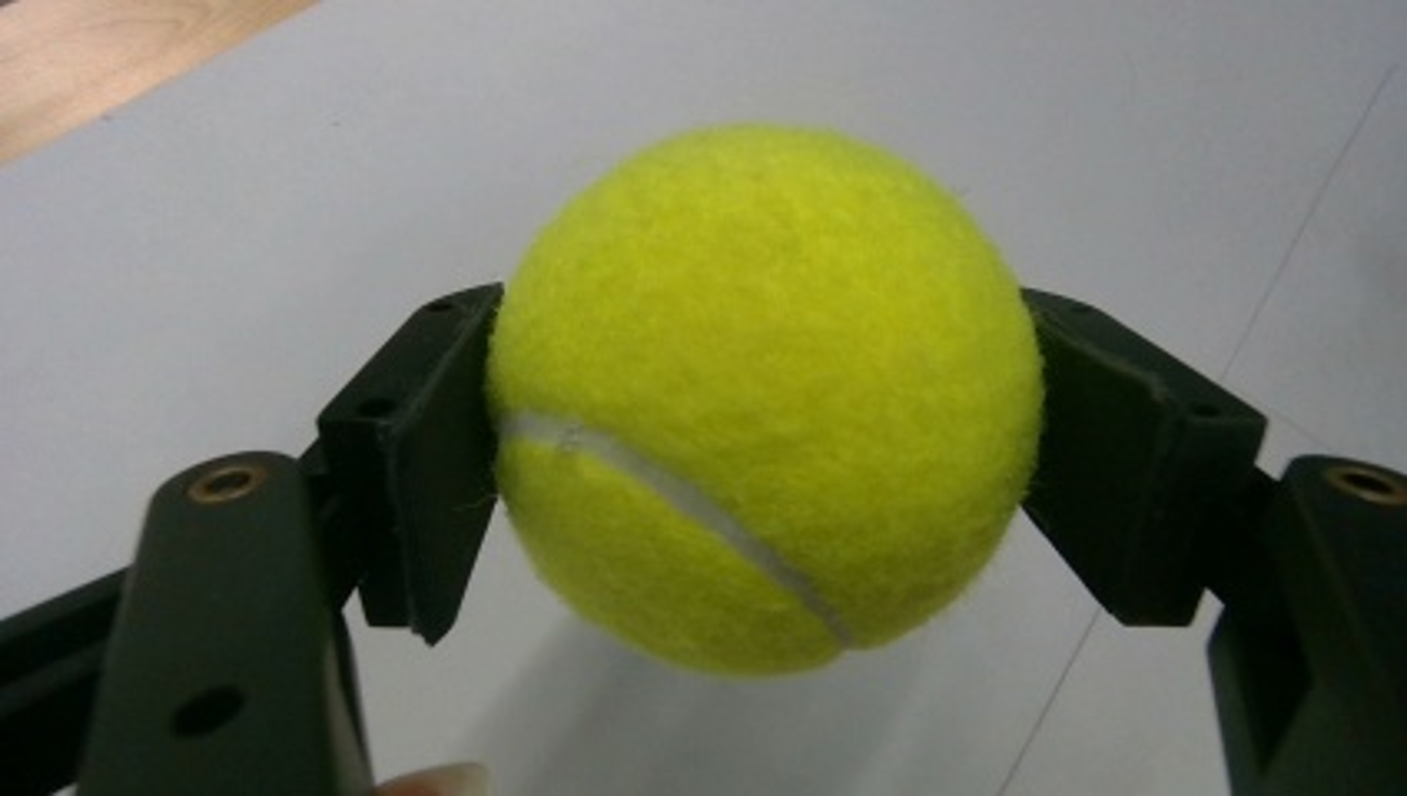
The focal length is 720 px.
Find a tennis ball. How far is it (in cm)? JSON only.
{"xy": [764, 363], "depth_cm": 7.2}
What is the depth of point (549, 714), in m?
0.151
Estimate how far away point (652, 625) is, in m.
0.084
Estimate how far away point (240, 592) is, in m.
0.060
